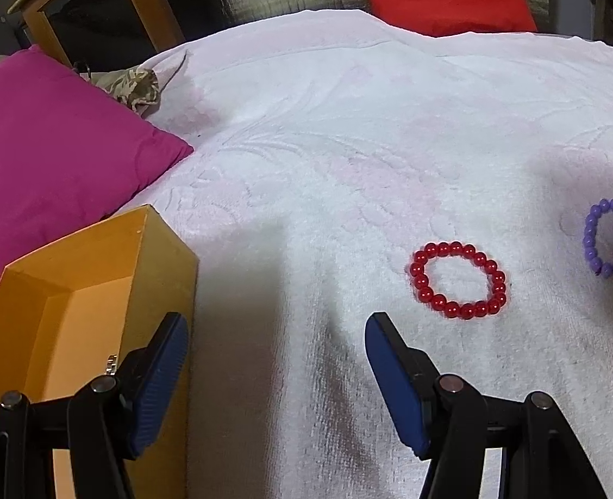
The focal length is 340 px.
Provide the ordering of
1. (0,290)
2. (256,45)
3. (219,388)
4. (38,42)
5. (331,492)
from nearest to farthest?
1. (331,492)
2. (219,388)
3. (0,290)
4. (256,45)
5. (38,42)

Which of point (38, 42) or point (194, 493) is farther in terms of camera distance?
point (38, 42)

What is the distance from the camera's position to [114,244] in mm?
214

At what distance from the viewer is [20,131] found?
26.0 cm

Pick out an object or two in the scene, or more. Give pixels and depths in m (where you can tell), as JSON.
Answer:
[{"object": "magenta cushion", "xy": [13, 180], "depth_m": 0.246}, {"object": "red bead bracelet", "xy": [460, 288]}, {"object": "open orange box", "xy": [84, 294], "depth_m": 0.250}]

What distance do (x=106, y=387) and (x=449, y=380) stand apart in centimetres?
8.9

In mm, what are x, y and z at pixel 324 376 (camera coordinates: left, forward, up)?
(-10, 166, -67)

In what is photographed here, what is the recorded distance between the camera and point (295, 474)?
0.135 metres

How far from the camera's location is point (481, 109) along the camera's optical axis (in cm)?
28.5

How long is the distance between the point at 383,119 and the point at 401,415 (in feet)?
0.988

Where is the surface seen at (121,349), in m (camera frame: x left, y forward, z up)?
(0.085, 0.134, -0.048)

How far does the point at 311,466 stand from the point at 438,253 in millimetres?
144

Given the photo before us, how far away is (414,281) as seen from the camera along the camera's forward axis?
0.191 m

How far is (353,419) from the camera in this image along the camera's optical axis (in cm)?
14.9

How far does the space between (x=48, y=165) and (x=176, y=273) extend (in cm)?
23.6

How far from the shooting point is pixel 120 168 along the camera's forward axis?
337 mm

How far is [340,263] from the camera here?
21.3 cm

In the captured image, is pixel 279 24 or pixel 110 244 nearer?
pixel 110 244
